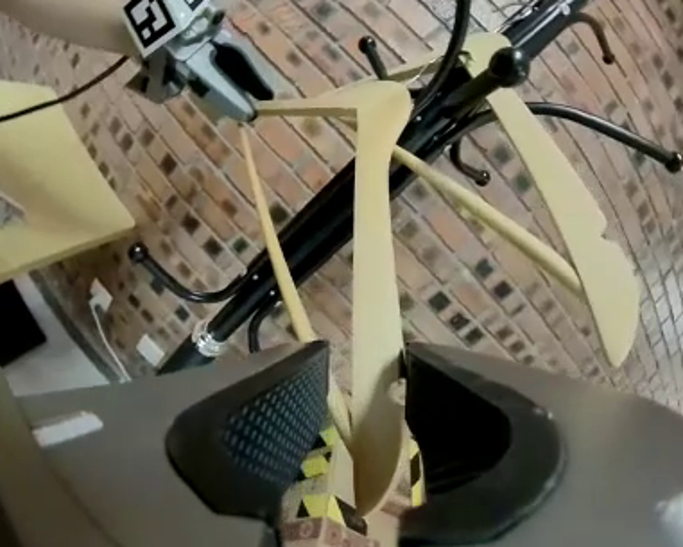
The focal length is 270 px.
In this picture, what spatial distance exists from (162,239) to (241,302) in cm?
49.2

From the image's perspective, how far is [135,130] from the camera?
0.533 metres

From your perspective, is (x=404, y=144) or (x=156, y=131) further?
(x=156, y=131)

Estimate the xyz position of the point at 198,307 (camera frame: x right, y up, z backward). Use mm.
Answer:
(-385, -102, -706)

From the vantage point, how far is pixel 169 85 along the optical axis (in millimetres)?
230

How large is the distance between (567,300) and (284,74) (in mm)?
851

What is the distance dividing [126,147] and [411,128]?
0.738 meters

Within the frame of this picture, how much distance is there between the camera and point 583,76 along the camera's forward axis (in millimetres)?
344

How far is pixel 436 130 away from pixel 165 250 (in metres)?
0.707

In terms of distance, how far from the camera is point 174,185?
0.576 metres

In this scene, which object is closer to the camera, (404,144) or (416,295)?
(404,144)

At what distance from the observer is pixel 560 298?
56.3 cm

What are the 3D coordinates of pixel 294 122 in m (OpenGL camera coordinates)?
(-0.100, 0.298, -0.484)

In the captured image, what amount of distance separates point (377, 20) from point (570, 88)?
17.39 inches

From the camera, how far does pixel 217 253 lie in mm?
630

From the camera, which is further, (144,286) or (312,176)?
(144,286)

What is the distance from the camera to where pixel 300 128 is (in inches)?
19.17

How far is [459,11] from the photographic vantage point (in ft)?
0.485

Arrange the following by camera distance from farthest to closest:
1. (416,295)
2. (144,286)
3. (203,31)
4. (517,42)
(144,286) > (416,295) > (203,31) > (517,42)

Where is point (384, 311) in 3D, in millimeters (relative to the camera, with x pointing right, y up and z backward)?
(19, -17, -124)

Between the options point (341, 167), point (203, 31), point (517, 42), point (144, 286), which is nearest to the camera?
point (517, 42)

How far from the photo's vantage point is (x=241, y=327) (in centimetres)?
70.8

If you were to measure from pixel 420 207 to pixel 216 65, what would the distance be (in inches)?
16.99
